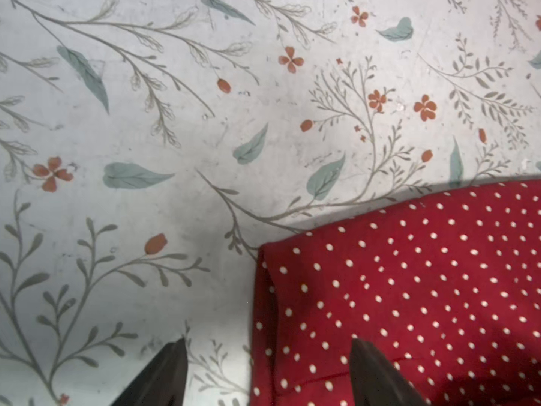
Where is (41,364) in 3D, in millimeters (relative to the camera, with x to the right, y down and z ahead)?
(-101, 66, 106)

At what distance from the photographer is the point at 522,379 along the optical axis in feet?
0.519

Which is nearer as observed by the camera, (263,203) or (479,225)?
(263,203)

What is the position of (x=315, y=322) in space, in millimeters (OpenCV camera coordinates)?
(23, 57, 128)

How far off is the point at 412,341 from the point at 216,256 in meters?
0.120

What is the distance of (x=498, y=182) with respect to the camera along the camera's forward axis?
0.168 metres

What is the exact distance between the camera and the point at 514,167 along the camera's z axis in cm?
18.1

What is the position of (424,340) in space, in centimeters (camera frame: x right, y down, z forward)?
(9.0, 7.5, 14.7)

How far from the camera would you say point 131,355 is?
0.115 meters

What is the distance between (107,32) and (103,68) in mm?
17

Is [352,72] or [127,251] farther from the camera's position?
[352,72]

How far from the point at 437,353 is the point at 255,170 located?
0.477ft

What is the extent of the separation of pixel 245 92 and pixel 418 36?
122 millimetres

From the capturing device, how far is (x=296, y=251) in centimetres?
12.8

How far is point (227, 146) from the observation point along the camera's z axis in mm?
134

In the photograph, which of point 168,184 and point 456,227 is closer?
point 168,184

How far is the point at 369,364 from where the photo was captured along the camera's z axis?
0.259ft

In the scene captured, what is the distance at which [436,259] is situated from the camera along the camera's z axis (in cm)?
15.1

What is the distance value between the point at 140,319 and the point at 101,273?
2.7 cm

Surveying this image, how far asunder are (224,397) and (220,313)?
3.9 centimetres

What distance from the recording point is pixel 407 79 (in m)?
0.165
